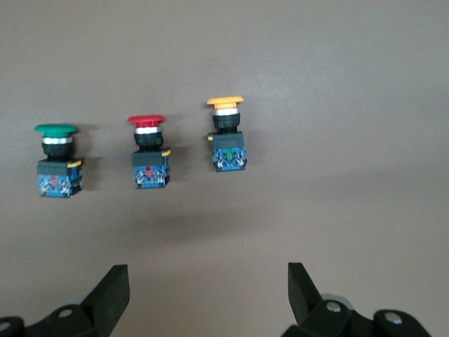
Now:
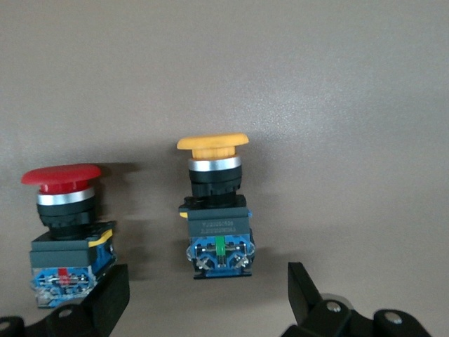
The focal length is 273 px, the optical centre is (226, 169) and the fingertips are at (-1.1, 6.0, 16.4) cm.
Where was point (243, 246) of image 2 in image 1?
[241, 154]
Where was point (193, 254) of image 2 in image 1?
[215, 159]
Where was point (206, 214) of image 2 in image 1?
[222, 137]
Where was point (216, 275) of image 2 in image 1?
[227, 169]
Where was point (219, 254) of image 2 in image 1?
[229, 159]
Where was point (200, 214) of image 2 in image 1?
[218, 137]
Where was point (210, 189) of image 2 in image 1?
[224, 124]
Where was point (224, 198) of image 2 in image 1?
[231, 129]
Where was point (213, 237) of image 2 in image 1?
[226, 149]
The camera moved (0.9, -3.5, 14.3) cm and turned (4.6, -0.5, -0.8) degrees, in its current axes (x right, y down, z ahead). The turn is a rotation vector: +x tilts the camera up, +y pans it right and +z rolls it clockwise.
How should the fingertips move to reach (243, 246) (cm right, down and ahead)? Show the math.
In image 1: (241, 154)
Lens distortion: small
Corrected for the turn = (241, 154) rotated by (-4.6, 0.5, 0.8) degrees = (243, 176)
Shift in y = 176 - 246 = -70 px
Pixels from centre = 176 - 169 = 7 px
Depth = (focal length · move down - pixels from centre · move ahead) / shift = (273 · (-3.5) - 7 · 14.3) / (-70) = (-955.5 - 100.1) / (-70) = -1055.6 / (-70) = 15.1 cm
Right of the camera = (x - centre x) · depth / focal length = (243 - 226) · 15.1 / 273 = 0.9 cm
Down from the camera = (y - centre y) · depth / focal length = (246 - 169) · 15.1 / 273 = 4.3 cm
From the fingertips = (right, down, depth) - fingertips = (0.9, 4.3, 15.1) - (-1.1, 6.0, 16.4) = (2.0, -1.7, -1.3) cm
Would the fingertips close on that exact spot? no
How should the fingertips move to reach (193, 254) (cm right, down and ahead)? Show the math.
In image 1: (215, 159)
Lens distortion: small
Corrected for the turn = (215, 159) rotated by (-4.6, 0.5, 0.8) degrees = (217, 181)
Shift in y = 181 - 254 = -73 px
Pixels from centre = 181 - 169 = 12 px
Depth = (focal length · move down - pixels from centre · move ahead) / shift = (273 · (-3.5) - 12 · 14.3) / (-73) = (-955.5 - 171.6) / (-73) = -1127.1 / (-73) = 15.4 cm
Right of the camera = (x - centre x) · depth / focal length = (193 - 226) · 15.4 / 273 = -1.9 cm
Down from the camera = (y - centre y) · depth / focal length = (254 - 169) · 15.4 / 273 = 4.8 cm
From the fingertips = (right, down, depth) - fingertips = (-1.9, 4.8, 15.4) - (-1.1, 6.0, 16.4) = (-0.8, -1.2, -1.0) cm
Would the fingertips close on that exact spot? maybe
